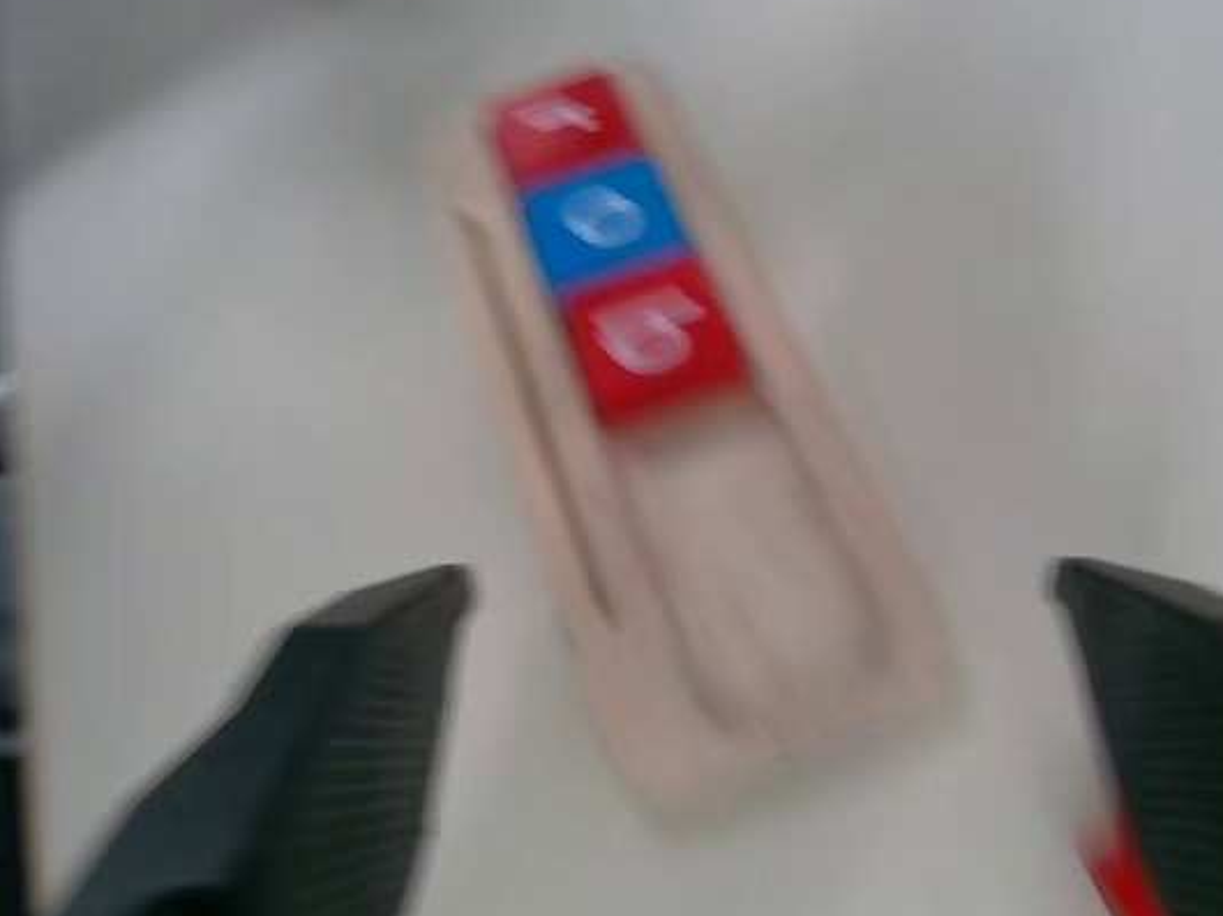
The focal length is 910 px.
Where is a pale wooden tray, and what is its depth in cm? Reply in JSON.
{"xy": [753, 619], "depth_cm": 16.4}
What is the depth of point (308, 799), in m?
0.062
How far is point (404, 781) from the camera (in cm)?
7.9
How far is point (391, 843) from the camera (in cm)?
7.6
